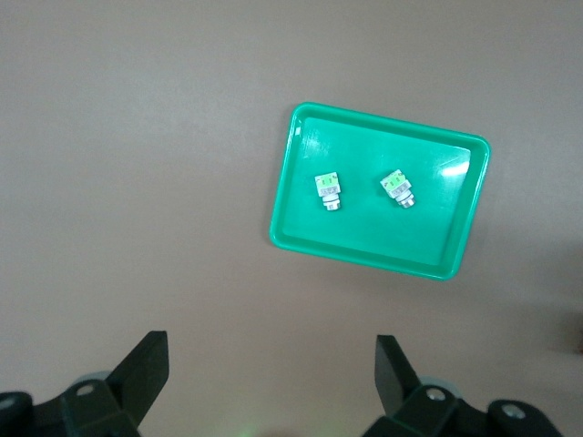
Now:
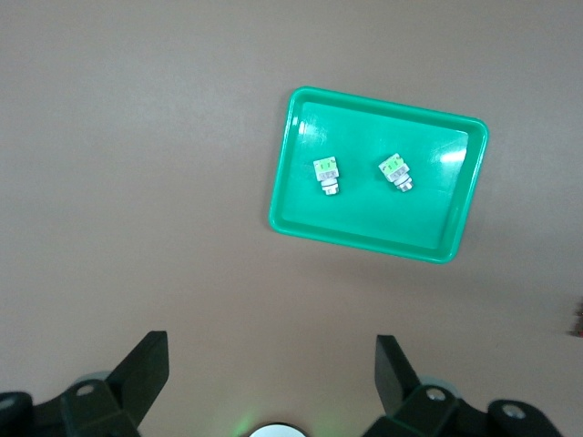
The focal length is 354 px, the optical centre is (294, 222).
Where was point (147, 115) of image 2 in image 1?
[148, 128]
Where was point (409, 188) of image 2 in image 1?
[411, 204]
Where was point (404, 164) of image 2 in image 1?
[405, 180]
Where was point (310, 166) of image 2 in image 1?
[311, 181]
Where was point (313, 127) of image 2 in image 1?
[315, 142]
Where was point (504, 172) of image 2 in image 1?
[506, 189]
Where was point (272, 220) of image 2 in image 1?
[273, 235]
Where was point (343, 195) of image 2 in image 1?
[345, 210]
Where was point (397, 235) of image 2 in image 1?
[398, 251]
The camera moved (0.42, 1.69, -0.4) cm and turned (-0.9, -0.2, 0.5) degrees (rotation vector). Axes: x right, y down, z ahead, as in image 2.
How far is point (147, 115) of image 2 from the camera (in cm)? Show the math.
Match in image 1: (148, 128)
Lens distortion: small
Without the rotation = (148, 128) rotated by (0.9, 0.2, -0.5) degrees = (148, 123)
Disparity in y = 123 - 115 = 8 px, too small to triangulate
Depth by eye ≈ 62.4 cm
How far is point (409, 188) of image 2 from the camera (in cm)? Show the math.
Match in image 1: (411, 204)
Lens distortion: small
Without the rotation = (411, 204) rotated by (0.9, 0.2, -0.5) degrees = (412, 197)
Disparity in y = 197 - 188 = 9 px, too small to triangulate
Depth by eye ≈ 60.2 cm
